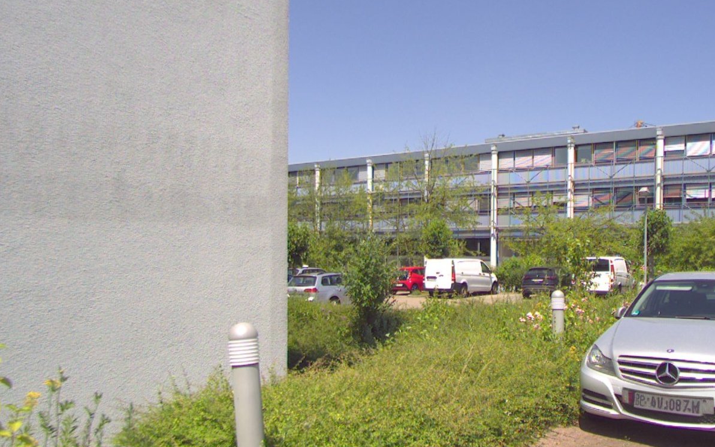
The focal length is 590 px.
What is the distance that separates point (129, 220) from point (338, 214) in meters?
45.3

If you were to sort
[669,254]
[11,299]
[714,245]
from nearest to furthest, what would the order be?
[11,299]
[714,245]
[669,254]

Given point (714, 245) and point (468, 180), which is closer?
point (714, 245)

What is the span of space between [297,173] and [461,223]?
77.4 feet

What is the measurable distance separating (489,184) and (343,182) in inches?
452

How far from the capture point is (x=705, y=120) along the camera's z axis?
118ft

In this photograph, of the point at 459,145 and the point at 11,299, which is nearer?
the point at 11,299

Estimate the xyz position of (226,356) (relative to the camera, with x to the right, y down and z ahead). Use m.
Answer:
(-1.72, 1.70, 7.99)

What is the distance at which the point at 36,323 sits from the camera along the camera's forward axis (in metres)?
6.32

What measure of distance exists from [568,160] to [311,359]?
31.0 m

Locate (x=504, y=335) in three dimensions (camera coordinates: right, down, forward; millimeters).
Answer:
(1976, 1445, 7774)

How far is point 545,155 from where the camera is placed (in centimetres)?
4290

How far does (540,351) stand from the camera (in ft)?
21.8

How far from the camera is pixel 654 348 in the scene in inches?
187

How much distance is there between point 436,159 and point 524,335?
1310 inches

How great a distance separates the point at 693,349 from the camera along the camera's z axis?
15.0 feet

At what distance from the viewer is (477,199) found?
46.1 m

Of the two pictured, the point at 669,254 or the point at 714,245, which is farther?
the point at 669,254

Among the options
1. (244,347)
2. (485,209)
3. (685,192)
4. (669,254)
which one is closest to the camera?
(244,347)

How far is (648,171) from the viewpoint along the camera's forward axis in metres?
37.5

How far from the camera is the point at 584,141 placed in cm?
4122

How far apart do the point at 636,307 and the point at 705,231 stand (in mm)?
24909

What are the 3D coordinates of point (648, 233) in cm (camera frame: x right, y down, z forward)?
(1203, 36, 2358)
